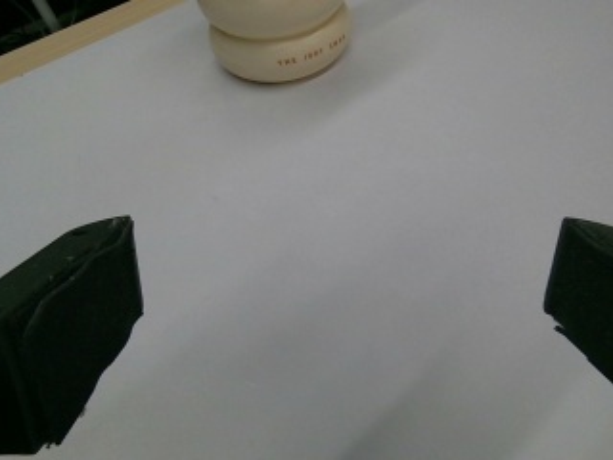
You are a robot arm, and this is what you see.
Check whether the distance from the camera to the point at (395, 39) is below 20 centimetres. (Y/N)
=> N.
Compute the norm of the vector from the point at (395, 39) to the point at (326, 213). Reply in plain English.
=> Straight-line distance, the point at (395, 39) to the point at (326, 213): 17.3 centimetres.
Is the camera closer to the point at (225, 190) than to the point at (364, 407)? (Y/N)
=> N.
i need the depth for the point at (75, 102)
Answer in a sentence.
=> From the lens, the point at (75, 102) is about 30.5 centimetres away.
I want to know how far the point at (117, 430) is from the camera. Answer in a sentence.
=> The camera's distance to the point at (117, 430) comes out to 16.6 centimetres.
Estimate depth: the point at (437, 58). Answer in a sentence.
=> From the lens, the point at (437, 58) is about 29.2 centimetres away.
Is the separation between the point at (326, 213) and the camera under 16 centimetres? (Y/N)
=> N.
